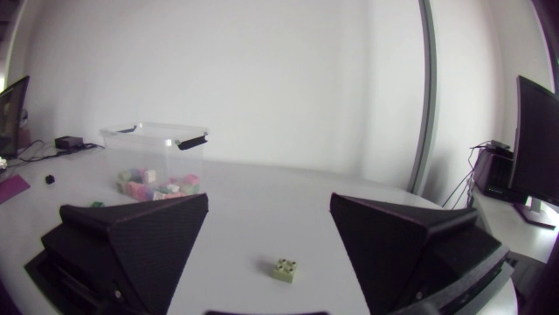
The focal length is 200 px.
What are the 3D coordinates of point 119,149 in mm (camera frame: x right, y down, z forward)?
(-364, 4, 373)

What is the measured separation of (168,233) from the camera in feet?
0.203

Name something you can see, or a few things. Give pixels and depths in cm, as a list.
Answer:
- container [158, 141]: 32.9 cm
- lime-green brick [284, 269]: 25.8 cm

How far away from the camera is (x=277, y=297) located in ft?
0.719

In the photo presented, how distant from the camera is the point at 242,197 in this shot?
0.522 meters

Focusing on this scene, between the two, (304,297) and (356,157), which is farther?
(356,157)

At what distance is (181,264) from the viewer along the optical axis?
0.068 meters

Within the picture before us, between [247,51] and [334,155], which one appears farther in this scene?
[334,155]

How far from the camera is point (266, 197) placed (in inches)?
20.98

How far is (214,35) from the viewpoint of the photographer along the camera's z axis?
0.707 m

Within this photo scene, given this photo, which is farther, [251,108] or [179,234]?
[251,108]

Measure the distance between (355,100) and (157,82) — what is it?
0.866 m

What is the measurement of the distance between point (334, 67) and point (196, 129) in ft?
1.903

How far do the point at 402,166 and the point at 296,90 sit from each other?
635mm

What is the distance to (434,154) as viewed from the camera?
0.807 metres

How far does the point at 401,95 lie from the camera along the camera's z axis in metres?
0.751

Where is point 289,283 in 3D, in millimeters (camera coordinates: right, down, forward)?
(27, 205, 247)

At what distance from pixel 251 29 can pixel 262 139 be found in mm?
460
